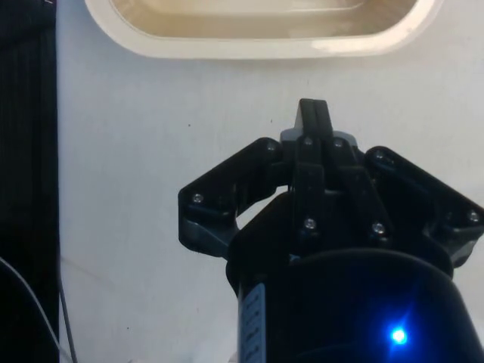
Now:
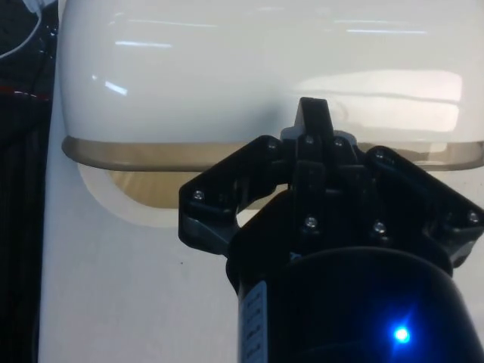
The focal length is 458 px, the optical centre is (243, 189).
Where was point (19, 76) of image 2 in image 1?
out of view
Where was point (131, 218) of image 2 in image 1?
[132, 46]
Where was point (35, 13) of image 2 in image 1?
out of view
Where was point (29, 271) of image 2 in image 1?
[52, 176]
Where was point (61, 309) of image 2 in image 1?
[78, 170]
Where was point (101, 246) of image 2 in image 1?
[111, 106]
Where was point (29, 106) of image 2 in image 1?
[43, 11]
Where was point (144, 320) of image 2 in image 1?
[155, 182]
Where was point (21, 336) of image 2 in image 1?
[48, 240]
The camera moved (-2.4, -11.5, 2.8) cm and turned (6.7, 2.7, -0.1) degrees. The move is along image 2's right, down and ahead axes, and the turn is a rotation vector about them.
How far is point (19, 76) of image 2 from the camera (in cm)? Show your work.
Match in image 1: out of view, so can't triangulate
Depth ≈ 125.8 cm
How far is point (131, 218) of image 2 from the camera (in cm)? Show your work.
Match in image 1: (132, 46)
Lens distortion: small
Corrected for the turn = (132, 46) rotated by (-6.7, -2.7, 0.1) degrees = (113, 101)
Shift in y = 101 - 218 = -117 px
Pixels from centre = 101 - 189 = -88 px
Depth = (focal length × move down - pixels from centre × move ahead) / shift = (458 × (-11.5) - (-88) × 2.8) / (-117) = (-5267 - (-246.4)) / (-117) = -5020.6 / (-117) = 42.9 cm
